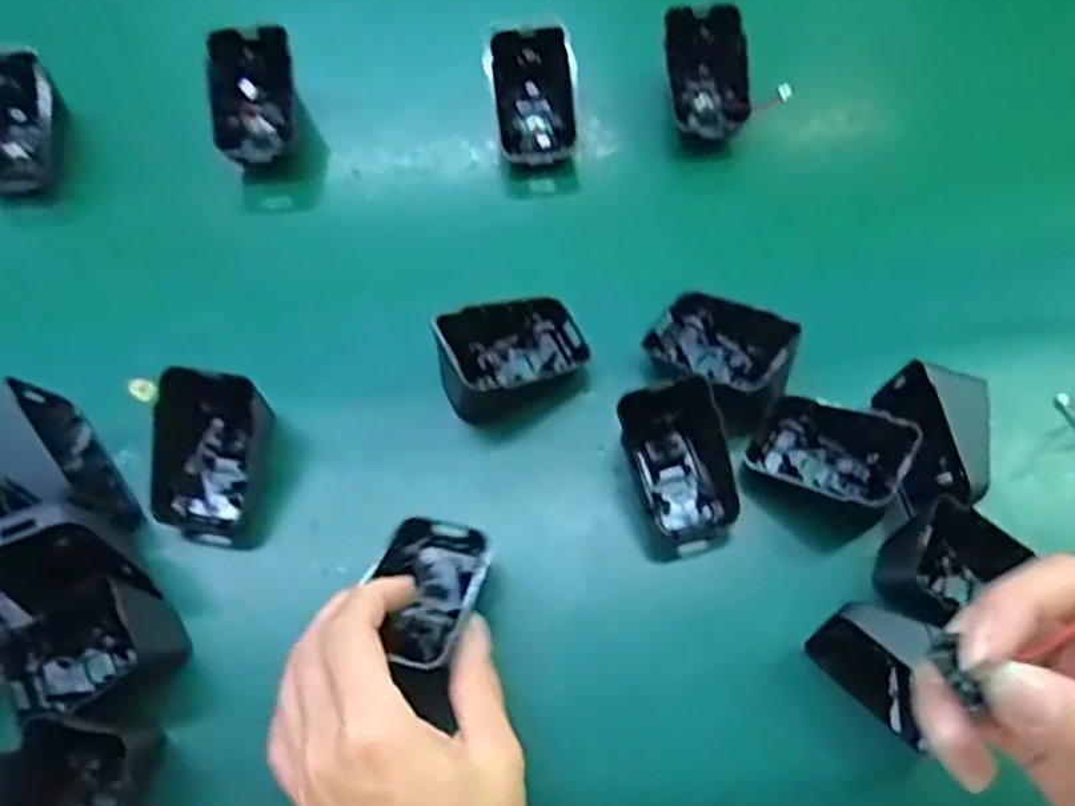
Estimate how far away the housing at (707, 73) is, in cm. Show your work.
Edge pixels: (708, 6), (717, 144)
Real size ≈ 7.5 cm
Size in the image = √((717 - 708)² + (144 - 6)²) = 138 px
Focal length ≈ 860 px
Depth = focal length · real size / size in the image = 860 · 7.5 / 138 = 46.7 cm
